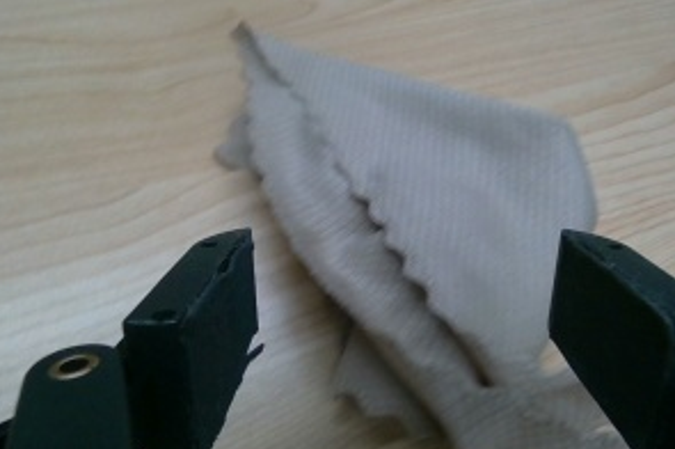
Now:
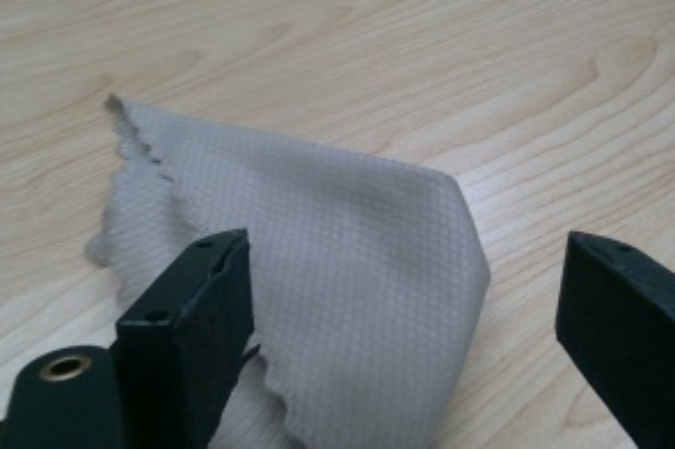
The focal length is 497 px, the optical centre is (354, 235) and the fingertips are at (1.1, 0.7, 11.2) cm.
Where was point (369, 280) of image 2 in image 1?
[490, 206]
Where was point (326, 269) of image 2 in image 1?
[449, 192]
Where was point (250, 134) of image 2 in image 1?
[374, 72]
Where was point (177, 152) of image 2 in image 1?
[306, 79]
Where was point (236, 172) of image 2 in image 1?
[360, 102]
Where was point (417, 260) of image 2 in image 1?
[534, 194]
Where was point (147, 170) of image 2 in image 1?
[274, 92]
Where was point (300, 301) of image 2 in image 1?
[430, 213]
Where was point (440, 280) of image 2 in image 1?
[556, 213]
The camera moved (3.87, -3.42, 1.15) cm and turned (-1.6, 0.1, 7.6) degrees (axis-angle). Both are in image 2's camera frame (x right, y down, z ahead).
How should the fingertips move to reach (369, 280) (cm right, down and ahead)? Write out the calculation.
Same point in image 1: (490, 206)
Lens distortion: small
With the camera's turn undone = (490, 206) rotated by (1.6, -0.1, -7.6) degrees = (483, 174)
Parallax in x = 483 - 369 = 114 px
Pixels from centre = 483 - 354 = 129 px
Depth = (focal length × move right - pixels from centre × move ahead) / parallax = (497 × 3.87 - 129 × 1.15) / 114 = (1923.39 - 148.35) / 114 = 1775.04 / 114 = 15.6 cm
Right of the camera = (x - centre x) × depth / focal length = (369 - 354) × 15.6 / 497 = 0.5 cm
Down from the camera = (y - centre y) × depth / focal length = (280 - 235) × 15.6 / 497 = 1.4 cm
From the fingertips = (right, down, depth) - fingertips = (0.5, 1.4, 15.6) - (1.1, 0.7, 11.2) = (-0.6, 0.7, 4.4) cm
Between the fingers? no
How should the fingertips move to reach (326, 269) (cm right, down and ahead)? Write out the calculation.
Same point in image 1: (449, 192)
Lens distortion: small
With the camera's turn undone = (449, 192) rotated by (1.6, -0.1, -7.6) degrees = (441, 166)
Parallax in x = 441 - 326 = 115 px
Pixels from centre = 441 - 354 = 87 px
Depth = (focal length × move right - pixels from centre × move ahead) / parallax = (497 × 3.87 - 87 × 1.15) / 115 = (1923.39 - 100.05) / 115 = 1823.34 / 115 = 15.9 cm
Right of the camera = (x - centre x) × depth / focal length = (326 - 354) × 15.9 / 497 = -0.9 cm
Down from the camera = (y - centre y) × depth / focal length = (269 - 235) × 15.9 / 497 = 1.1 cm
From the fingertips = (right, down, depth) - fingertips = (-0.9, 1.1, 15.9) - (1.1, 0.7, 11.2) = (-2.0, 0.4, 4.7) cm
Between the fingers? no
